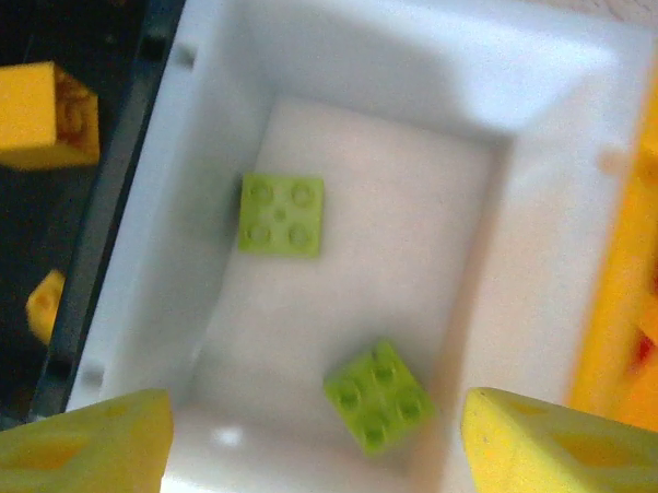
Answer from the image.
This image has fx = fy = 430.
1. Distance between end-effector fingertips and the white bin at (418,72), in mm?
I'd put it at 108 mm.
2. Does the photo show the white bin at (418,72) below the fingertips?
No.
